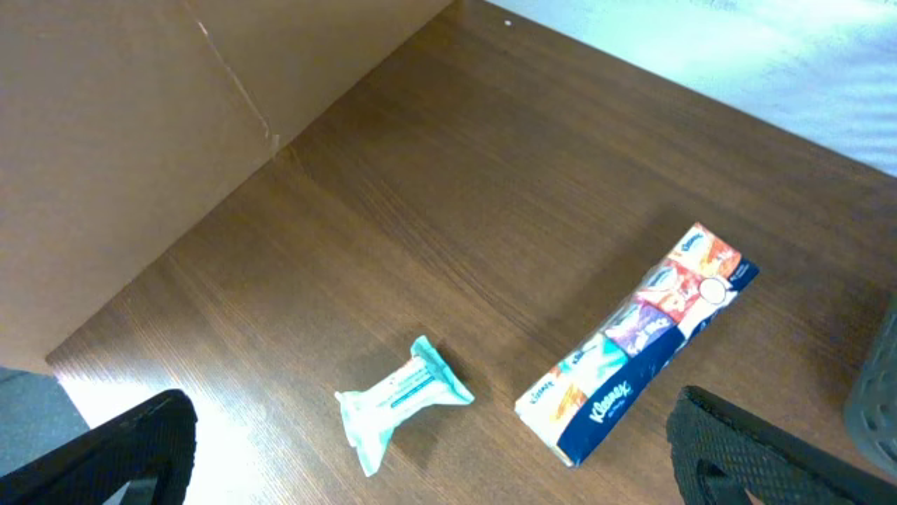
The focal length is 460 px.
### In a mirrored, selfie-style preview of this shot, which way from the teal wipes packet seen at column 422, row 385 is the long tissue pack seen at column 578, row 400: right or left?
left

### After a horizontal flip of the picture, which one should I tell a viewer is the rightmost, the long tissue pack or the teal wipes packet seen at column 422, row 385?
the teal wipes packet

